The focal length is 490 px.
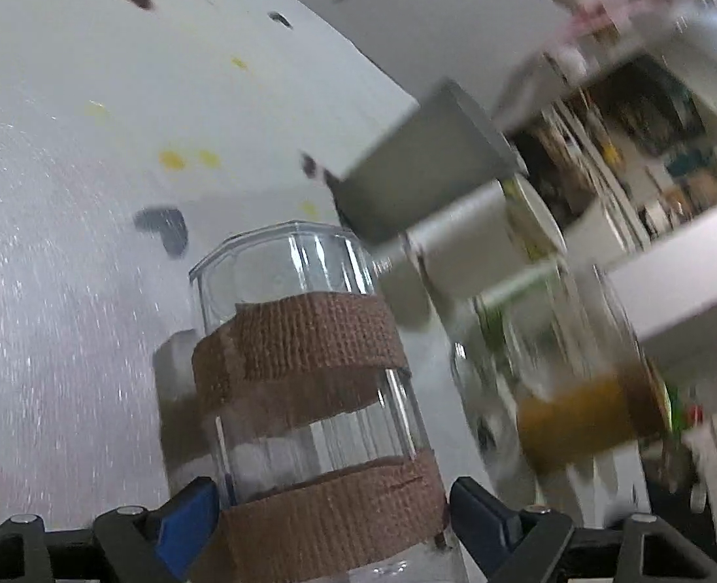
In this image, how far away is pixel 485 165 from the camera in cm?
27.9

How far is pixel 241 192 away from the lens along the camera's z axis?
0.864 ft

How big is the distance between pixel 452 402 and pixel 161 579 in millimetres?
265

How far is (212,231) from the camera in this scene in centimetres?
23.1

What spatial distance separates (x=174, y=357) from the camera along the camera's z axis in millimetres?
180

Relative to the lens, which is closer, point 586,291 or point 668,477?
point 586,291

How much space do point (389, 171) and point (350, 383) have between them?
0.663ft

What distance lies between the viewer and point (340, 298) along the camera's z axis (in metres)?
0.14

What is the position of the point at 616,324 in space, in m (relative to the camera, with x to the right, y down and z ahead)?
(0.157, 0.014, 0.267)

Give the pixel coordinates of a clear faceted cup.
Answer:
(316, 407)

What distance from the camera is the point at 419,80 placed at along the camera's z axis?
115.3 cm

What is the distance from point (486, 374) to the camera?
1.129ft

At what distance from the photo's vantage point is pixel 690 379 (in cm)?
176.2

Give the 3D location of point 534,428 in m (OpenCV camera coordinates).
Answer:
(0.139, 0.103, 0.354)

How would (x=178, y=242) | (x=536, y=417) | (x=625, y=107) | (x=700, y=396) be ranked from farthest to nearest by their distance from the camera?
(x=625, y=107) → (x=700, y=396) → (x=536, y=417) → (x=178, y=242)

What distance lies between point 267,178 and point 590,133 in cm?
298.6

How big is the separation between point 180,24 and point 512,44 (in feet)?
3.26

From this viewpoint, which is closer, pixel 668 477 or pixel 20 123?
pixel 20 123
